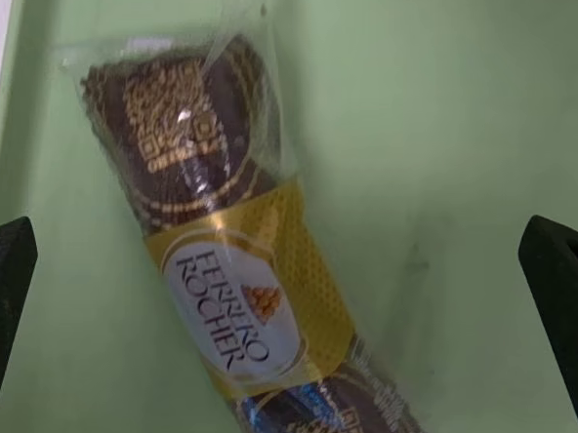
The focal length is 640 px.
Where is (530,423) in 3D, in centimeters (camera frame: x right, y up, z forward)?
(6.7, -5.9, 18.2)

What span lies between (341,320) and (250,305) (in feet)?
0.090

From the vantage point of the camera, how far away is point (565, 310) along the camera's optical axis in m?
0.106

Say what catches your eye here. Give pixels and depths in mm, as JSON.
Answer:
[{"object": "chocolate pack", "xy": [236, 298], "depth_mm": 131}]

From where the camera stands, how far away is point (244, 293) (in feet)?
0.424

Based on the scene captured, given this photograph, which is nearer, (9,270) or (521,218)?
(9,270)

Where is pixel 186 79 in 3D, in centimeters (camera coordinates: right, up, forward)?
(-2.2, 2.9, 13.3)

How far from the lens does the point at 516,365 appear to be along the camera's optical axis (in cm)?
18.0

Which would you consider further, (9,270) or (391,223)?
(391,223)

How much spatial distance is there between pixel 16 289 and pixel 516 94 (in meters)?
0.133

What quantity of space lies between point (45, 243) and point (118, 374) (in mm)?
41

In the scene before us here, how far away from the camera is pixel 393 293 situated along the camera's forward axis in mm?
174

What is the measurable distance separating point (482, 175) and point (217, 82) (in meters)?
0.079

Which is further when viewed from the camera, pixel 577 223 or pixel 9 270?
pixel 577 223

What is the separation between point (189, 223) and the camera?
13.0 cm

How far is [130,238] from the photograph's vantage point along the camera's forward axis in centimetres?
16.5

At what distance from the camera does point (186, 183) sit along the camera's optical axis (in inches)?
5.17

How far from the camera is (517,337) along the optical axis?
0.179 meters
